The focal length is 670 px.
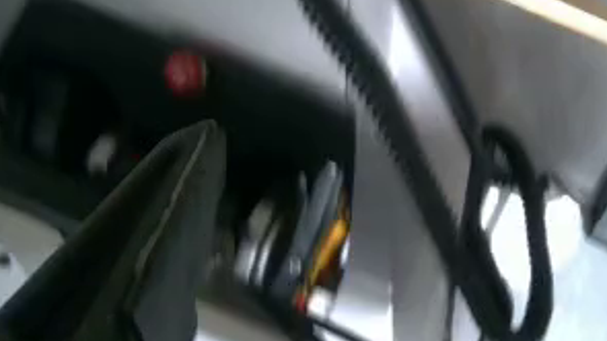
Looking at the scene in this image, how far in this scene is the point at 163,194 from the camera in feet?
0.359

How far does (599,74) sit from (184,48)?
1.381 feet

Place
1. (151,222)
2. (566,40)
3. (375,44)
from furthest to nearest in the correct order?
(566,40) → (375,44) → (151,222)

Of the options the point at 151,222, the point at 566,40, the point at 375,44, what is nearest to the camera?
the point at 151,222

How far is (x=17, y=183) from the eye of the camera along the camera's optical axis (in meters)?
0.369

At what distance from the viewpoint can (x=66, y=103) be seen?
22.20 inches

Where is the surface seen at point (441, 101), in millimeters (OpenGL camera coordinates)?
(98, 50, -472)

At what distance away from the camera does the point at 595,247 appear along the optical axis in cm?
71.3

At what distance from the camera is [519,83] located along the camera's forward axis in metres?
0.695

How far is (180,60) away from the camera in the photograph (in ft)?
1.702

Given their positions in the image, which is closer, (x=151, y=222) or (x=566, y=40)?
(x=151, y=222)

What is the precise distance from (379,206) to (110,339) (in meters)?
0.416

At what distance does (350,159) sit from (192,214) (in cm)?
39.0

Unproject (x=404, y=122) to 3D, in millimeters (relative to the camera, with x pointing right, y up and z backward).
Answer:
(71, 34, -469)

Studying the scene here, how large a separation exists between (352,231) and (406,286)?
0.060 m

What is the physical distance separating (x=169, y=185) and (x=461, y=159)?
39.5 centimetres

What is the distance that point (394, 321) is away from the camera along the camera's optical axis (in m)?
0.518

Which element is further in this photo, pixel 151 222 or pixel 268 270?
pixel 268 270

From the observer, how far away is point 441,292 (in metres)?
0.514

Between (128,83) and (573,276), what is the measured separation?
512 mm

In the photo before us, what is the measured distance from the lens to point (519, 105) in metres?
0.700

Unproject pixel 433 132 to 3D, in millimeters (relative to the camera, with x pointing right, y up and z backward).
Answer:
(93, 28, -477)
